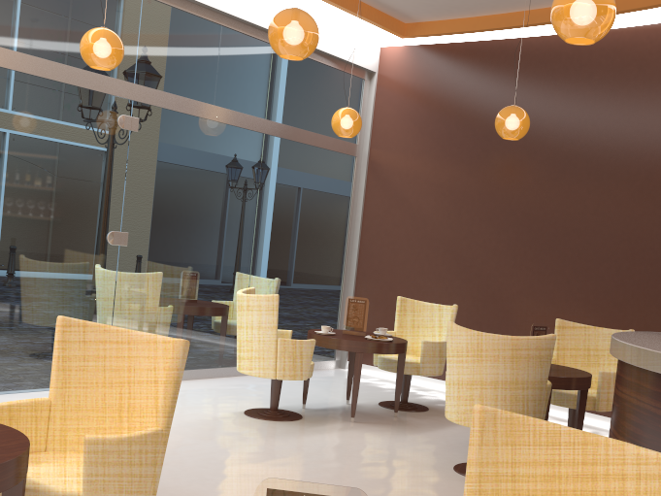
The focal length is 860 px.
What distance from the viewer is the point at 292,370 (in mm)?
6758

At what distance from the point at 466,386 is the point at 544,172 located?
378cm

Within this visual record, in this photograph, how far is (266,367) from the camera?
22.1 feet

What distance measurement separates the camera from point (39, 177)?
702 centimetres

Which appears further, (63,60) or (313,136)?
(313,136)

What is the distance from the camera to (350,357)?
7.86m

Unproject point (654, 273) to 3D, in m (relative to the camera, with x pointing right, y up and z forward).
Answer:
(2.96, -0.23, 7.67)

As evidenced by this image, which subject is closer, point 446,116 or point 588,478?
point 588,478

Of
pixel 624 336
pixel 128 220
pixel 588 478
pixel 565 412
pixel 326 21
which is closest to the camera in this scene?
pixel 588 478

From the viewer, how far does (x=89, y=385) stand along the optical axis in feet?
12.1

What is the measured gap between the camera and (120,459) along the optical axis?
10.2 ft

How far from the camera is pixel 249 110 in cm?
873

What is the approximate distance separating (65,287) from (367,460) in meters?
3.04

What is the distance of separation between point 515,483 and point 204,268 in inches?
247

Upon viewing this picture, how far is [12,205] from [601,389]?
15.8ft

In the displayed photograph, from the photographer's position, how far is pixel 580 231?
8308 mm

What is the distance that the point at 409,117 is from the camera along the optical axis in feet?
32.3

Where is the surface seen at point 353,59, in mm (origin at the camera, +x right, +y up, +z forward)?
(269, 2111, 9794)

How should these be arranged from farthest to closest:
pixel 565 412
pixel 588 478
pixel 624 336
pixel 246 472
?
pixel 565 412 > pixel 246 472 > pixel 624 336 > pixel 588 478

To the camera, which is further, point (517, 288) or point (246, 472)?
point (517, 288)

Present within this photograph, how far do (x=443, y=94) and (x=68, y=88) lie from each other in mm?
4140

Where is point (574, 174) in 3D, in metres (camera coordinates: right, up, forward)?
(2.41, 0.73, 8.41)

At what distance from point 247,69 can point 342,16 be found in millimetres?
1338
